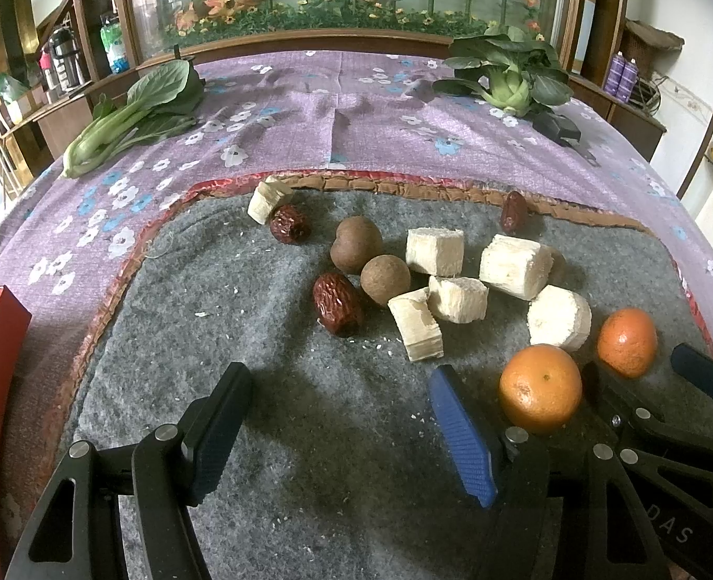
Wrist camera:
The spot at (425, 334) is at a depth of 11.3 centimeters.
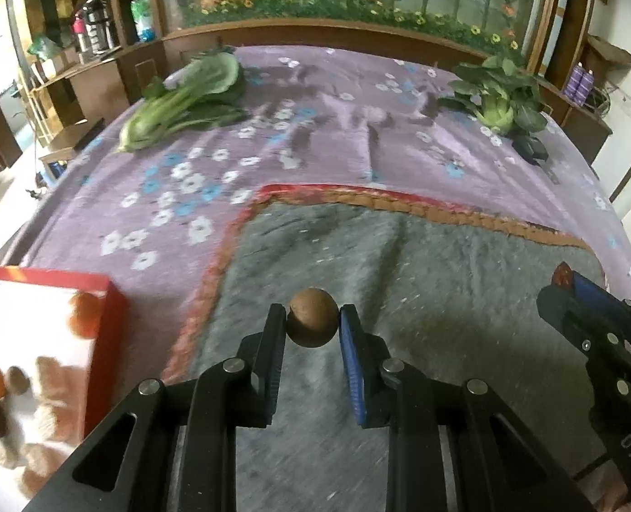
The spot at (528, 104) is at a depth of 27.5 centimeters.
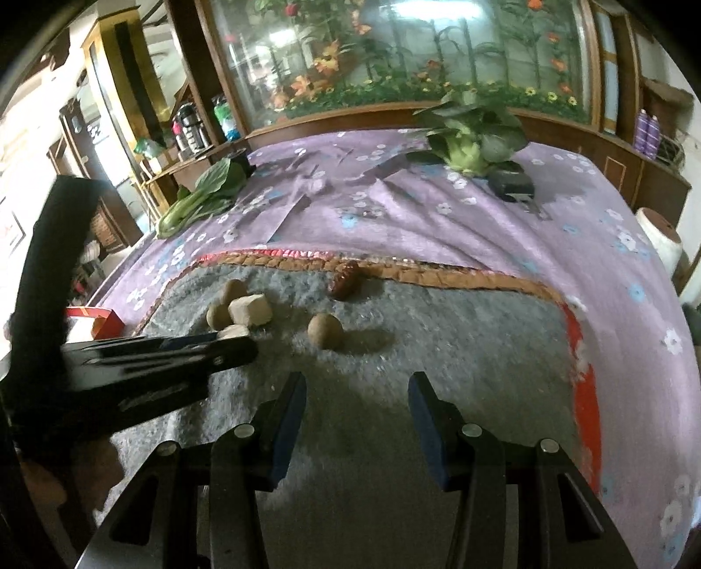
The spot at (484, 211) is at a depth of 24.9 centimeters.
